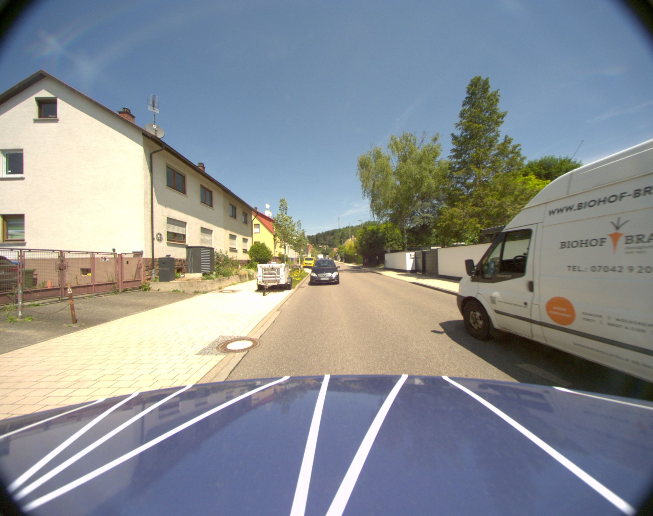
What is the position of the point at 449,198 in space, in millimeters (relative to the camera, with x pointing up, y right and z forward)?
(4059, 7977, 14996)

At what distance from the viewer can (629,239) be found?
2.09 meters

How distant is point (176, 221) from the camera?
12798 mm

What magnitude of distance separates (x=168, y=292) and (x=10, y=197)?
326 inches

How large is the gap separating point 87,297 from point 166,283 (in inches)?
105

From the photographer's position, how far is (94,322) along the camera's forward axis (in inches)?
240

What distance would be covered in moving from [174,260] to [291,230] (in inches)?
264

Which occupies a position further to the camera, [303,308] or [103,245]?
[103,245]

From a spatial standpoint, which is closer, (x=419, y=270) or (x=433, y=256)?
(x=433, y=256)

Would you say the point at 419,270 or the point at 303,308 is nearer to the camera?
the point at 303,308

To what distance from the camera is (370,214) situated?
26.3 meters

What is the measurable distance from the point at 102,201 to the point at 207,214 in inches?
240

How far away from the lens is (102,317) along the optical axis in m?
6.58

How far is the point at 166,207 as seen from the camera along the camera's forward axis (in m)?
12.0

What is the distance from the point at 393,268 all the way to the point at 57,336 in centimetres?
2260

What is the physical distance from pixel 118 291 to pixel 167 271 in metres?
1.86

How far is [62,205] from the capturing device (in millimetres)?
10405

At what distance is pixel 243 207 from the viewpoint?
23429mm

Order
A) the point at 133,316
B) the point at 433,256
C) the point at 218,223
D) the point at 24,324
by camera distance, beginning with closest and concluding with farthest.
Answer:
the point at 24,324
the point at 133,316
the point at 433,256
the point at 218,223

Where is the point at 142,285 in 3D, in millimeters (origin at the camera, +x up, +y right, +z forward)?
(-1147, -8427, 10414)

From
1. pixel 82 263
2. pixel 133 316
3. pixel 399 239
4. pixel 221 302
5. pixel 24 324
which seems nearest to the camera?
pixel 24 324

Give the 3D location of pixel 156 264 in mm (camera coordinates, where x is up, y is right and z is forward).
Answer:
(-176, -8390, 11208)

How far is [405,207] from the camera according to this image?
2520 centimetres
